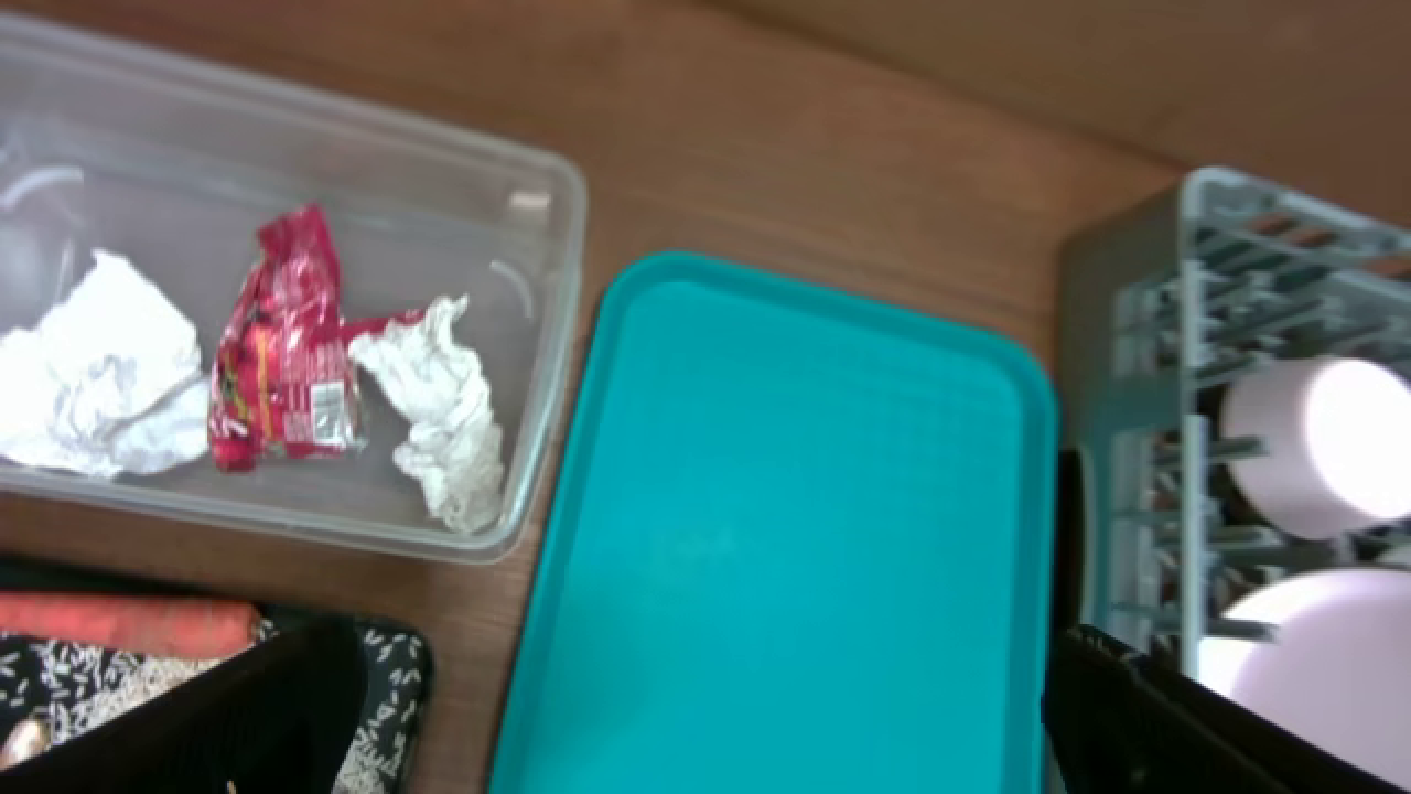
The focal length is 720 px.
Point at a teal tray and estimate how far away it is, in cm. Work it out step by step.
Location: (785, 629)
Edges: (552, 522), (1050, 543)
Span in pixels = sqrt((1050 - 552)^2 + (543 - 522)^2) = 498 px
Real span ≈ 30.3 cm
Distance = focal length * real span / span in pixels = 720 * 30.3 / 498 = 43.8 cm
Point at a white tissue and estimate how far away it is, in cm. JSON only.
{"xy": [424, 367], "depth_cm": 37.7}
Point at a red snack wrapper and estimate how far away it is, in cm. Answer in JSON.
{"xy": [287, 415], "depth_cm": 35.8}
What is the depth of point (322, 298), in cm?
37.1
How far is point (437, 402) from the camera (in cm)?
37.4
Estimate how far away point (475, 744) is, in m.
0.362
